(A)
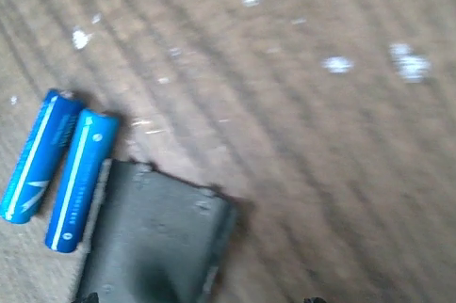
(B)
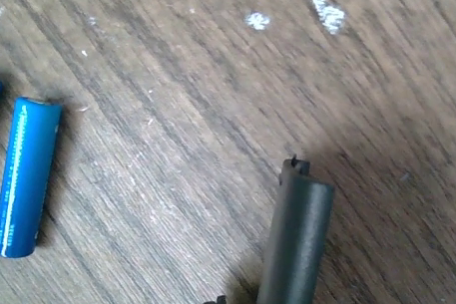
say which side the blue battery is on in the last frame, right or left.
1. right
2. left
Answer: 2
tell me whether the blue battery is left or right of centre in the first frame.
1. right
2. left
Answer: 2
